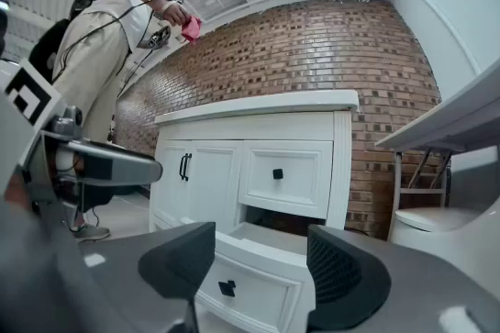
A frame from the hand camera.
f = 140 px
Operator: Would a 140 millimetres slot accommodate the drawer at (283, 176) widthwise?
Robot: Nope.
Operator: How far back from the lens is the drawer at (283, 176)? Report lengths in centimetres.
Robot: 41.1 centimetres.
